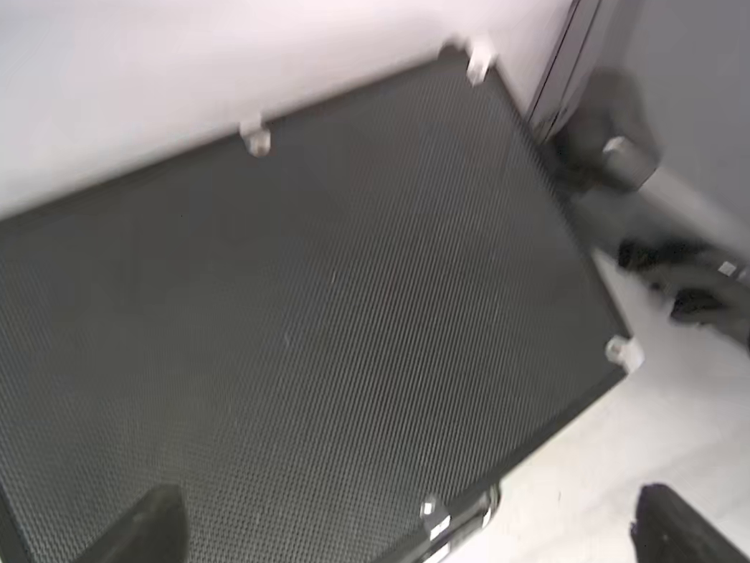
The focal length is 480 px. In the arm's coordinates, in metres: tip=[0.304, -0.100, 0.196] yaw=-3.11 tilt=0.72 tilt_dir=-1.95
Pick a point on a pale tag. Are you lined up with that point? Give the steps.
Pale tag: at (729, 268)
Where the gripper would land, going straight down: (294, 409)
Gap right in the picture ≈ 0.241 m
Gap up in the picture ≈ 0.061 m
Picture right, in the arm's axes = (cos(yaw), sin(yaw)) = (cos(-3.11), sin(-3.11)) = (-1.000, -0.032)
Picture up, in the arm's axes = (-sin(yaw), cos(yaw)) = (0.032, -1.000)
Move = gap right × picture right + gap up × picture up = 0.241 × (-1.000, -0.032) + 0.061 × (0.032, -1.000) = (-0.239, -0.069) m
Goal = tip + move = (0.304, -0.100) + (-0.239, -0.069) = (0.065, -0.169) m
Distance to move = √((-0.239)² + (-0.069)²) = 0.249 m
Lined up (within 0.02 m)? 0.249 ≥ 0.02, so no
